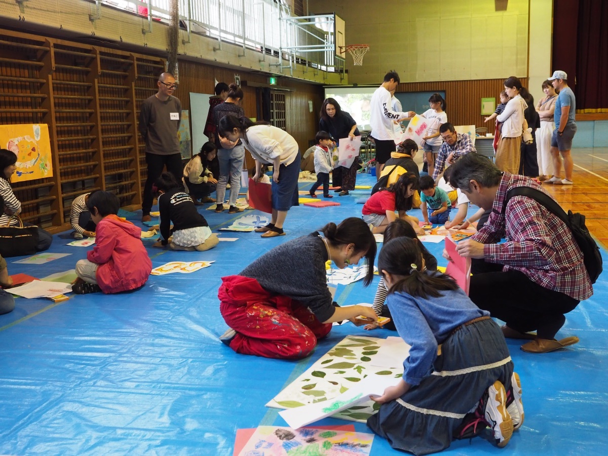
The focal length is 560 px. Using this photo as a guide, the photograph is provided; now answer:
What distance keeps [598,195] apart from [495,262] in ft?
18.7

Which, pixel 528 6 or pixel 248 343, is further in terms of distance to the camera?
pixel 528 6

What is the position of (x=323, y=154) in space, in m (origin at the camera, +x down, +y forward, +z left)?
(-1.04, 7.90, -0.28)

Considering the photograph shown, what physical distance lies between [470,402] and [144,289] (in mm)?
2605

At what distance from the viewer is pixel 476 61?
51.6ft

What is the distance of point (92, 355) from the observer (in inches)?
108

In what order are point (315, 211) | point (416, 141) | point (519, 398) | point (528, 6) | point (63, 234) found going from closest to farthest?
1. point (519, 398)
2. point (63, 234)
3. point (315, 211)
4. point (416, 141)
5. point (528, 6)

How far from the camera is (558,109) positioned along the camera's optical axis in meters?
8.14

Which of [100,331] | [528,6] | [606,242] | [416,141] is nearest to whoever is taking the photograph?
[100,331]

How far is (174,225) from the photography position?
4934 mm

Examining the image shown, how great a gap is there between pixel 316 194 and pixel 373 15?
10.00m

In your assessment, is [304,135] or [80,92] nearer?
[80,92]

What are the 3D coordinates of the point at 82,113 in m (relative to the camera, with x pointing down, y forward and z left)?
(-1.35, 6.59, 2.61)

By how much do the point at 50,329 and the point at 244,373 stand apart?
1.31 m

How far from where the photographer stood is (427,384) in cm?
186

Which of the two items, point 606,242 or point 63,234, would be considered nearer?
point 606,242

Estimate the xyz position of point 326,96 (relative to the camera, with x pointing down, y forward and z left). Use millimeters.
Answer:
(-3671, 15547, -627)

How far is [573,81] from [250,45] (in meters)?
9.89

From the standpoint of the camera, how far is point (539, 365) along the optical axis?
2.51 meters

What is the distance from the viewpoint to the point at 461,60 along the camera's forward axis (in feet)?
52.0

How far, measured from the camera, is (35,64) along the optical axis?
18.5ft

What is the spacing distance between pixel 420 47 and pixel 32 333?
15087 millimetres

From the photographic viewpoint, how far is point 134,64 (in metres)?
7.15
